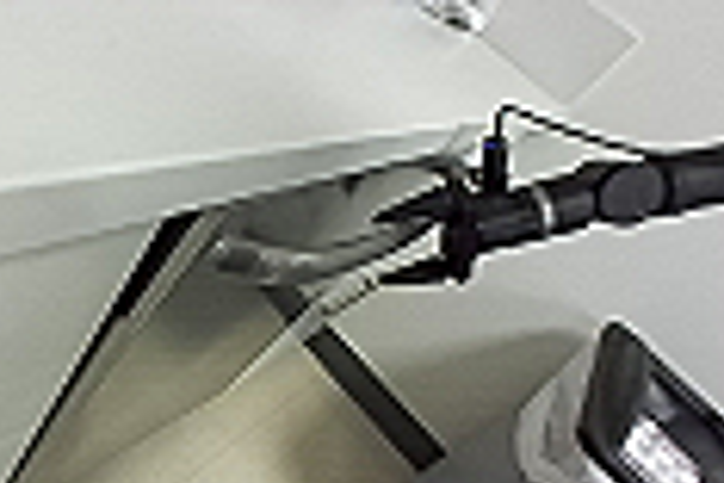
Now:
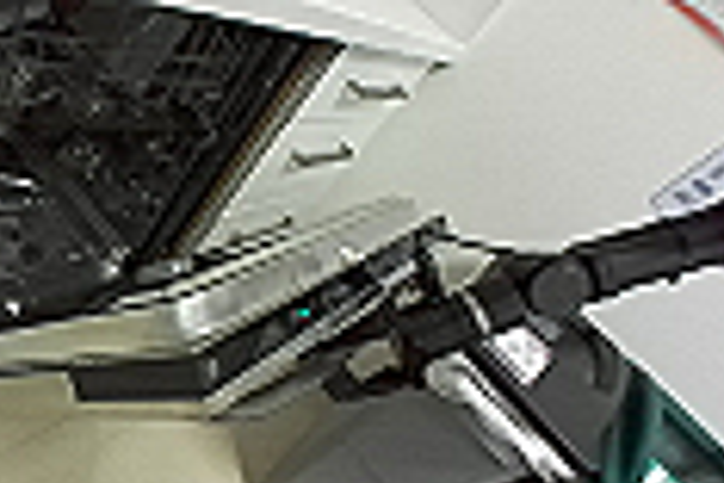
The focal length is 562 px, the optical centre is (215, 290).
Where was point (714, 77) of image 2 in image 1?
out of view
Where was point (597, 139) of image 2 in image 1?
hidden
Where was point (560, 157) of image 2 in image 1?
hidden
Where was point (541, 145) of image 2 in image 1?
hidden
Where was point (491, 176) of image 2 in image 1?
hidden
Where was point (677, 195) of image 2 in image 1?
out of view
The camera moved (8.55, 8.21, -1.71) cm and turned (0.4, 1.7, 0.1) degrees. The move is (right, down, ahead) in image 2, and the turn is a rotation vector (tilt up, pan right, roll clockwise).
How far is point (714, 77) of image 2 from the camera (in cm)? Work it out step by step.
Same point in image 1: out of view, so can't triangulate
Estimated depth ≈ 101.0 cm
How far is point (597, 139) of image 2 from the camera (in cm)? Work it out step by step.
Same point in image 1: hidden, so can't triangulate
Estimated depth ≈ 113.2 cm
